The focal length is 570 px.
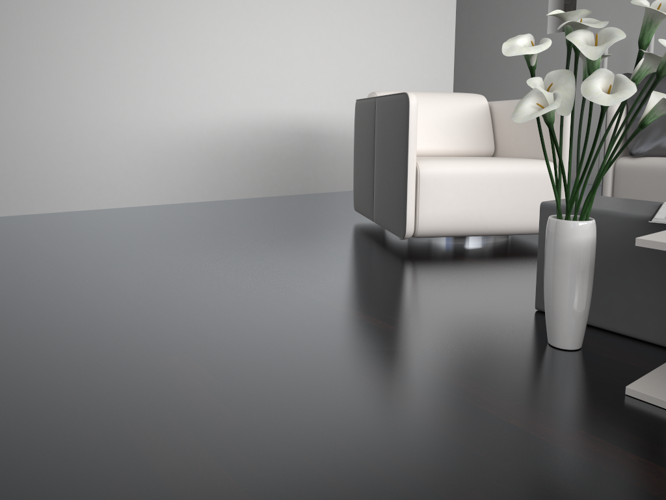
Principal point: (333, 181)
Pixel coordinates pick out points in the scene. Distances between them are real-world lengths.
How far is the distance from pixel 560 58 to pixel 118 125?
4417 millimetres

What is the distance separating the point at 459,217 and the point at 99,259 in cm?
144

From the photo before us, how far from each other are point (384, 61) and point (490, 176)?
2452 mm

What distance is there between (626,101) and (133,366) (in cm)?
120

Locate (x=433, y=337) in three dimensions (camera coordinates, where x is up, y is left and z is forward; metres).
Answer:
(-0.39, -0.25, 1.43)

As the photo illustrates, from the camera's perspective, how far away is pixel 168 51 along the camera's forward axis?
11.8 ft

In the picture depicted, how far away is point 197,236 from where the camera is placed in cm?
266

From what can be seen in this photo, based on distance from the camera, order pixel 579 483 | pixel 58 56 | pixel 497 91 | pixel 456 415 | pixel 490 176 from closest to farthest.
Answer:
pixel 579 483 → pixel 456 415 → pixel 490 176 → pixel 58 56 → pixel 497 91

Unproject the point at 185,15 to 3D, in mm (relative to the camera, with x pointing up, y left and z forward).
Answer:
(1051, 934, 3632)

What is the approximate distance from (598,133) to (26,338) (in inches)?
54.2

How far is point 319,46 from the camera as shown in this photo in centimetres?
426

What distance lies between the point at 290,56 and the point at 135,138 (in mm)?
1256

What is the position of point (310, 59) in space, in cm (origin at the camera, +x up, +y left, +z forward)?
(90, 17, 422)

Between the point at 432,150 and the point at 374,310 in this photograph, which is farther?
the point at 432,150

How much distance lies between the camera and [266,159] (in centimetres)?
407

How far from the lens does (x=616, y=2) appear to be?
5343mm

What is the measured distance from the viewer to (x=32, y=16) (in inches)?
123

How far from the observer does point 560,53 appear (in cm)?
583

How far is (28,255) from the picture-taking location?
7.32 ft

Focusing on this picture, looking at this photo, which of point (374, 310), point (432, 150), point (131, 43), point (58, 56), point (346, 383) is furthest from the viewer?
point (131, 43)

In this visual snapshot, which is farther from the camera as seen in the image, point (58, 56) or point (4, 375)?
point (58, 56)

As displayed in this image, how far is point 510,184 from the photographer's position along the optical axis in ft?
7.96

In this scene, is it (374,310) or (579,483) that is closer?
(579,483)
